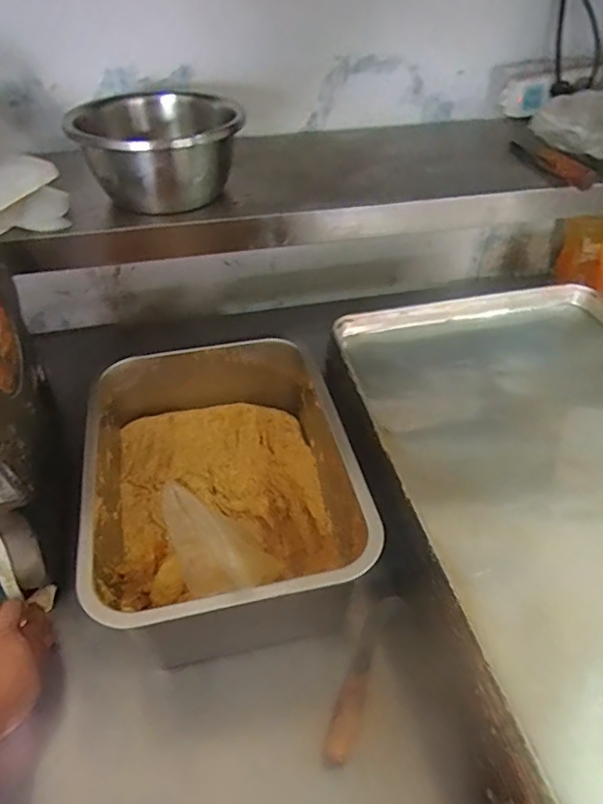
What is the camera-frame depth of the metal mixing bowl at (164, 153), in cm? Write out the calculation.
Opposite edges: (62, 123), (244, 123)
True size across the line of sight ~ 21.9 cm
Size in the image = 244 - 62 = 182 px
Focal length ~ 560 px
Depth = focal length * true size / size in the image = 560 * 21.9 / 182 = 67.4 cm
